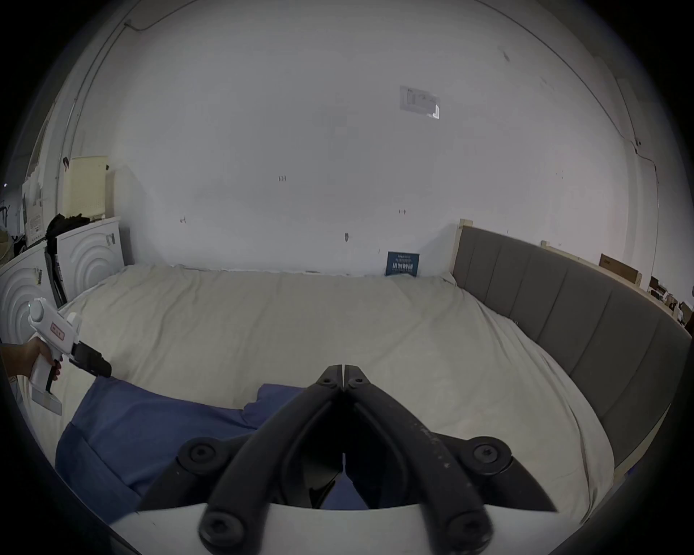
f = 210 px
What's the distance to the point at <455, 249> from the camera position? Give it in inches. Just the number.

38.8

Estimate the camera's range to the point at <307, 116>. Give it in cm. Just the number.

80.1

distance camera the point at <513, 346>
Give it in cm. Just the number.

42.8

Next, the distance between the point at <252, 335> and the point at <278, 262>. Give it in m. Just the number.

0.624

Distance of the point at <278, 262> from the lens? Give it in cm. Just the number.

105.1

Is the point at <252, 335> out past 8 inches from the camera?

yes

